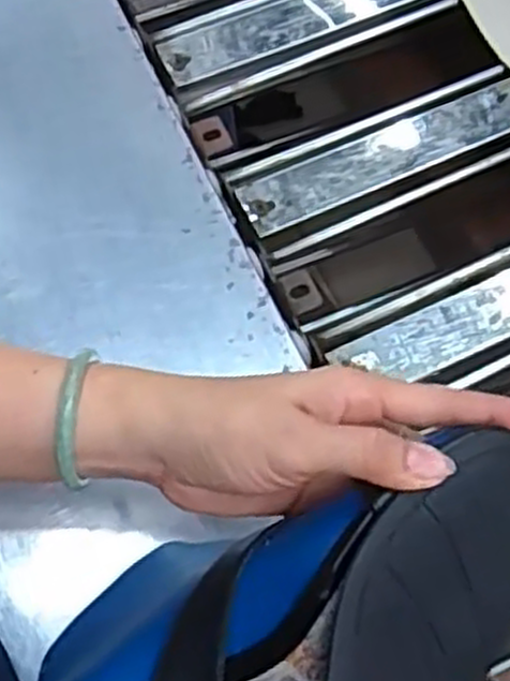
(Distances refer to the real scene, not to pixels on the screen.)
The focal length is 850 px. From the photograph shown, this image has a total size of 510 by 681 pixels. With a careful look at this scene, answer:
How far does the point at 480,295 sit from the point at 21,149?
1.061 feet

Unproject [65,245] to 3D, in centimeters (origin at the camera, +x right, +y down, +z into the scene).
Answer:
(-12.0, -6.1, 52.7)

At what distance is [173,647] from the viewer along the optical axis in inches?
14.68

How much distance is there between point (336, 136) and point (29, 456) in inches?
14.10

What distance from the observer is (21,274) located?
52.0cm

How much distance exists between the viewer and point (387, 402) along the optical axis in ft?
1.17

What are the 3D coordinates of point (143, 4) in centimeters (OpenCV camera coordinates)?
(-8.9, -26.7, 64.5)

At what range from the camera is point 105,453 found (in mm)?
351

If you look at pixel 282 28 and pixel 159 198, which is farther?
pixel 282 28

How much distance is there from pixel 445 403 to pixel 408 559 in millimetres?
67

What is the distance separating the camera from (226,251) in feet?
1.77

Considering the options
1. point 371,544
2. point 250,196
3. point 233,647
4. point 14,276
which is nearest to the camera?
point 371,544

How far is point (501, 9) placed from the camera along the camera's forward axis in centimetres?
66.1

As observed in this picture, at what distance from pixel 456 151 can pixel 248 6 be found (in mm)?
195

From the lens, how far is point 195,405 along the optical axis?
1.108 ft

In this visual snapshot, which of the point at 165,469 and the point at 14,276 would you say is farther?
the point at 14,276

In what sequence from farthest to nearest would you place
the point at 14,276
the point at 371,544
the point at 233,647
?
1. the point at 14,276
2. the point at 233,647
3. the point at 371,544

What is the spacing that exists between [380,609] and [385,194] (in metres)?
0.34

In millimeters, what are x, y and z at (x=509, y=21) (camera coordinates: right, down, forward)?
(200, -251, 658)

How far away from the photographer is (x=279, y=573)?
35.6cm

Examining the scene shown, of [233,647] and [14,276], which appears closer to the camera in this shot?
[233,647]

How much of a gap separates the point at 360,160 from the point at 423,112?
0.07m

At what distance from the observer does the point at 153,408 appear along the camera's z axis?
1.113 feet
